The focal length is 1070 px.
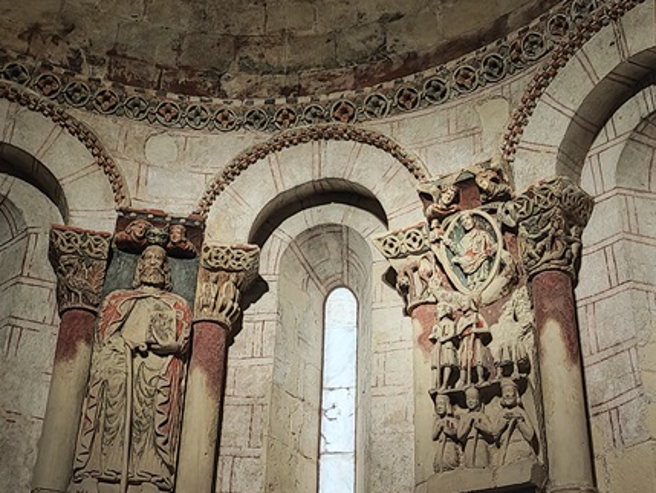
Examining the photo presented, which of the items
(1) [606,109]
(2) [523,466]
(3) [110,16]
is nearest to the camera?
(2) [523,466]

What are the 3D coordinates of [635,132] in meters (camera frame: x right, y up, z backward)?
(2.27, 0.84, -7.85)

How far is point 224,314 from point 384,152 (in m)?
1.90

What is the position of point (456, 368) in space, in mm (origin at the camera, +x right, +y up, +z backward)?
(891, -843, -7385)

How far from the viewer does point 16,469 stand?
770 centimetres

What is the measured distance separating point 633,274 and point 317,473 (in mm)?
2845

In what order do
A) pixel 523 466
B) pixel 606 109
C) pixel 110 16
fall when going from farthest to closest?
pixel 110 16 > pixel 606 109 > pixel 523 466

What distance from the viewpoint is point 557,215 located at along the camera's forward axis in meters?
7.63

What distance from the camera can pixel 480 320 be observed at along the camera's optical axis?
7.52 meters

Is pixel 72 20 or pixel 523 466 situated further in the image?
pixel 72 20

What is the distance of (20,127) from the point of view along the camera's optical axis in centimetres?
872

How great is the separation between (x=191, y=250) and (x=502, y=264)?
8.06 feet

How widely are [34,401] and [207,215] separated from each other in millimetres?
1993

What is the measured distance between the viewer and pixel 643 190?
782 centimetres

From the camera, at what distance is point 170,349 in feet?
26.1

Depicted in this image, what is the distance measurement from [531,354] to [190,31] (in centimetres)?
440

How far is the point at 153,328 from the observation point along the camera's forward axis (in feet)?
26.3

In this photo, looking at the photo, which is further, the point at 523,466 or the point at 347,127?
the point at 347,127

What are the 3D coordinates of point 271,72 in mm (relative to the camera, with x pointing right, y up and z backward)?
(-503, 1545, -9508)

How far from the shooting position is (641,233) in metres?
7.61

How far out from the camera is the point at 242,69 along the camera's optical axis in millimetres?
9536

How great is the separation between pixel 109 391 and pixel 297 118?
9.60 ft

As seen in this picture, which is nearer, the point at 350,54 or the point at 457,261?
the point at 457,261
